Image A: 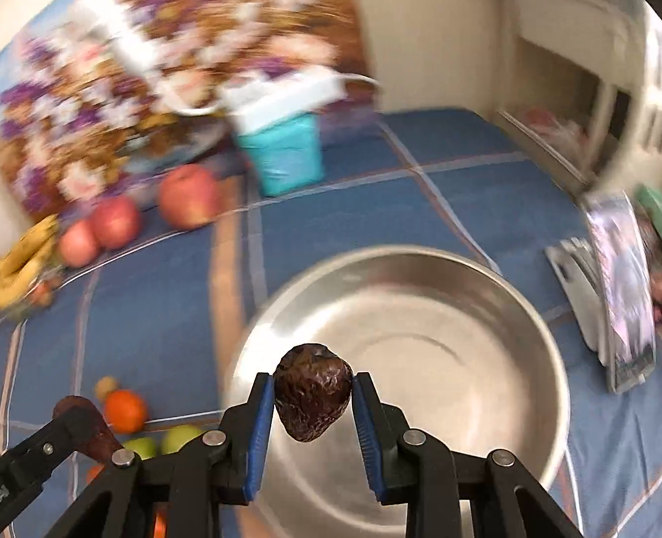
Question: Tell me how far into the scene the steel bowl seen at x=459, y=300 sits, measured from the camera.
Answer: 21.7cm from the camera.

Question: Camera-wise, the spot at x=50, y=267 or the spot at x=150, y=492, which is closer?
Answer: The spot at x=150, y=492, I think.

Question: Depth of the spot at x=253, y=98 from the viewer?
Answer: Around 25.4cm.

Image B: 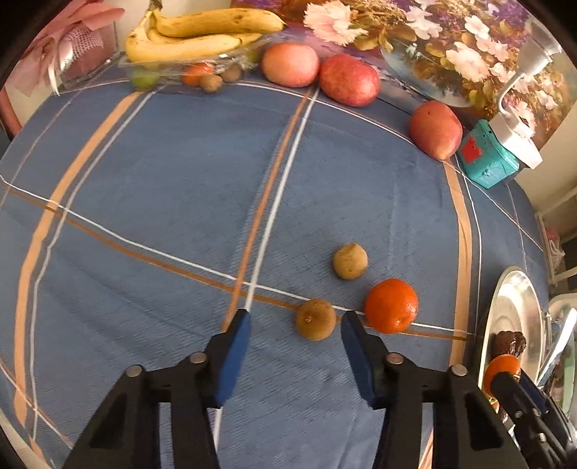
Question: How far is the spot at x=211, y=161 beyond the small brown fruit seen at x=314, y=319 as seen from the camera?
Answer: Roughly 5.2cm.

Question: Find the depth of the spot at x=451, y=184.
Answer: I'd estimate 22.5cm.

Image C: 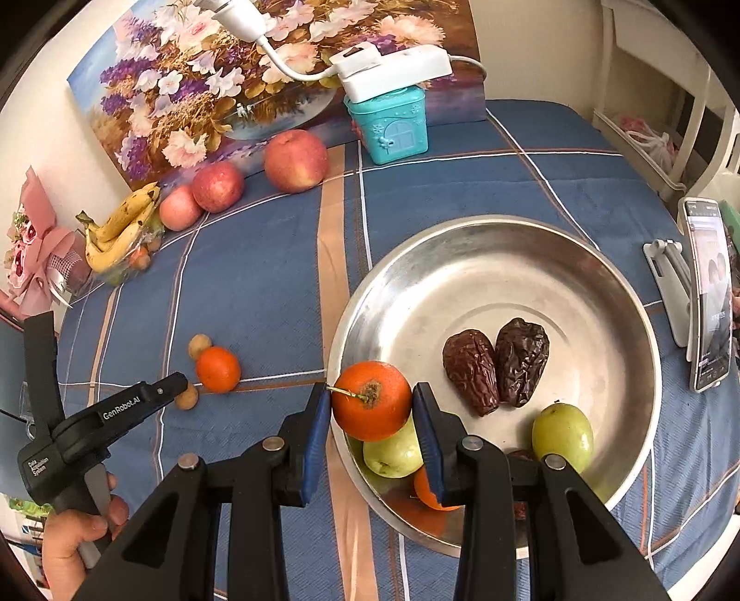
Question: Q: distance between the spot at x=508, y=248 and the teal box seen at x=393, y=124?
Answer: Somewhere around 17.7cm.

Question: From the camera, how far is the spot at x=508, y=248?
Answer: 19.5cm or so.

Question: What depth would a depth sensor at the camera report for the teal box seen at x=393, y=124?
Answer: Roughly 24.6cm.

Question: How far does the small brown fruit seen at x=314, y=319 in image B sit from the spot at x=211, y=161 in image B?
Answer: Best guess: 14.8cm.

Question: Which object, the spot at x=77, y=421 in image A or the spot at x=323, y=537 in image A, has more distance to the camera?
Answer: That would be the spot at x=323, y=537 in image A.

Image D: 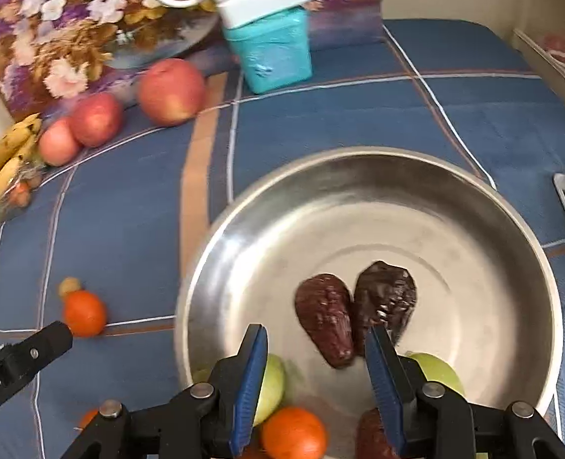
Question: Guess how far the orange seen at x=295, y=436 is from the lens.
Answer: It's about 12.8cm away.

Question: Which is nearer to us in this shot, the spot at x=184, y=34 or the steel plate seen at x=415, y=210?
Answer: The steel plate seen at x=415, y=210 is nearer the lens.

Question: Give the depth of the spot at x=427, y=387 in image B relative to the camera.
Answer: Its depth is about 5.5cm.

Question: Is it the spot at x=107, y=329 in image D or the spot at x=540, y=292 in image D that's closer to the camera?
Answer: The spot at x=540, y=292 in image D.

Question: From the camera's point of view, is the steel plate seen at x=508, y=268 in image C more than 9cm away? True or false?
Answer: true

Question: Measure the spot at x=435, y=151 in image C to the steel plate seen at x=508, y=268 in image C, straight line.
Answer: Around 17.9cm.

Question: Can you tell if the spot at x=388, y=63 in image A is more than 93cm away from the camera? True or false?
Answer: false

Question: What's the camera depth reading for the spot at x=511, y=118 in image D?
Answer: The spot at x=511, y=118 in image D sits about 22.8cm away.

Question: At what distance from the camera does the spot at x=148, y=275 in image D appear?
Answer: That's 22.9cm.

